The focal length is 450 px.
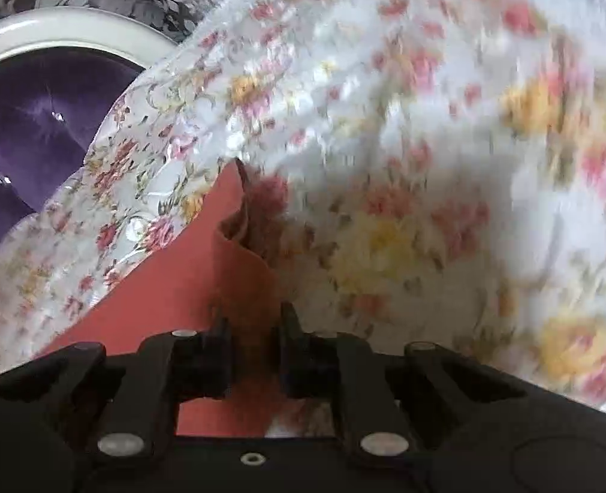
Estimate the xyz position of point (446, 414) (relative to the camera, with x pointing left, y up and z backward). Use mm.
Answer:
(-24, -28, -69)

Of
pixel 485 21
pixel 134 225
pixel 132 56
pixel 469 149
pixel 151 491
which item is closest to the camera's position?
pixel 151 491

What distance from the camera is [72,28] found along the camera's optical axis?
1.331 feet

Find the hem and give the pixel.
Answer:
[236,232]

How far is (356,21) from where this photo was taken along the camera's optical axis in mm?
276

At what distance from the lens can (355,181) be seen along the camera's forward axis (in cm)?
20.4

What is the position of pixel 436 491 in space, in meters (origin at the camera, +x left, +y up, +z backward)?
(-0.018, -0.031, -0.050)

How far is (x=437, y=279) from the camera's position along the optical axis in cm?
15.7

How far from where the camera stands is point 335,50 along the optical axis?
272 millimetres

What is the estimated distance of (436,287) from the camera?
0.16 meters

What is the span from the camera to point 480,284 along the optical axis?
14.8cm

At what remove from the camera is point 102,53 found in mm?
428

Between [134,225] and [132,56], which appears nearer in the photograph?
[134,225]

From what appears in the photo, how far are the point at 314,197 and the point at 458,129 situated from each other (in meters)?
0.07

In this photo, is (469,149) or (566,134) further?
(469,149)

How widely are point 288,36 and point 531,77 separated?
0.20 meters

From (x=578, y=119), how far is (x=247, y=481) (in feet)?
0.58

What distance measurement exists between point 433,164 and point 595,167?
0.229 feet
